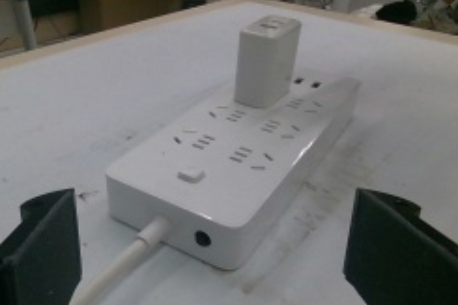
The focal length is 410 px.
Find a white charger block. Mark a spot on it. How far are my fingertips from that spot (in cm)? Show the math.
Where the fingertips would meet: pixel (212, 238), depth ≈ 11.4 cm
White charger block: pixel (270, 36), depth ≈ 25.2 cm
Ahead = object depth - fingertip depth = 25.2 - 11.4 = 13.8 cm
Right of the fingertips ≈ 4.8 cm
Down from the fingertips ≈ -11.7 cm
Total distance = √(ahead² + right² + down²) = √(13.8² + 4.8² + (-11.7)²) = 18.7 cm
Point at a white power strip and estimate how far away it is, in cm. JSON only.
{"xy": [217, 171], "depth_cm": 22.4}
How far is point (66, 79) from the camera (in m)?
0.40
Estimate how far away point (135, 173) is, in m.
0.22
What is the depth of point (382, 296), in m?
0.09
